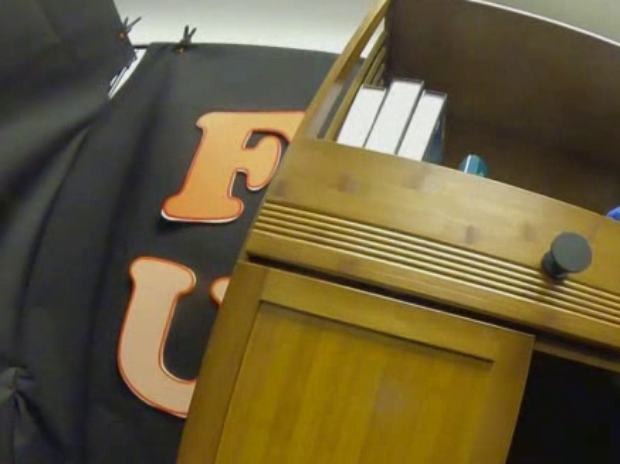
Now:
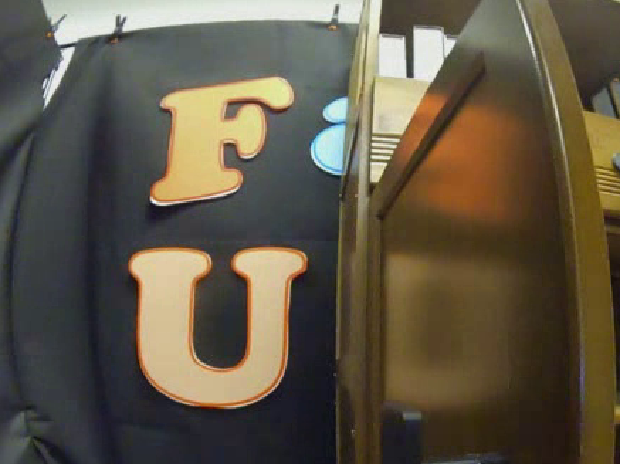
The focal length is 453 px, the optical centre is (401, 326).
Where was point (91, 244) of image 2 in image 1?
[111, 239]
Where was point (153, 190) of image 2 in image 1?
[166, 204]
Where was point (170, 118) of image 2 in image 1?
[200, 137]
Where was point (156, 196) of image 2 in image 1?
[167, 210]
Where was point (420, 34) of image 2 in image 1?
[398, 89]
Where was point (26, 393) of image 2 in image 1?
[22, 353]
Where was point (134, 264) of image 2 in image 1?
[134, 267]
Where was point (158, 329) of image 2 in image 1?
[138, 330]
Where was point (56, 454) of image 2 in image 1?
[31, 411]
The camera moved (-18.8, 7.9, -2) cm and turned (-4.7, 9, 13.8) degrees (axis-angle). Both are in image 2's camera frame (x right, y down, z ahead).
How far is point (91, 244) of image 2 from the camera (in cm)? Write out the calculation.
Same point in image 1: (111, 239)
Lens distortion: too large to triangulate
Estimated depth ≈ 70.4 cm
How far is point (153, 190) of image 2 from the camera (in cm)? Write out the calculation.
Same point in image 1: (166, 204)
Lens distortion: too large to triangulate
Estimated depth ≈ 70.9 cm
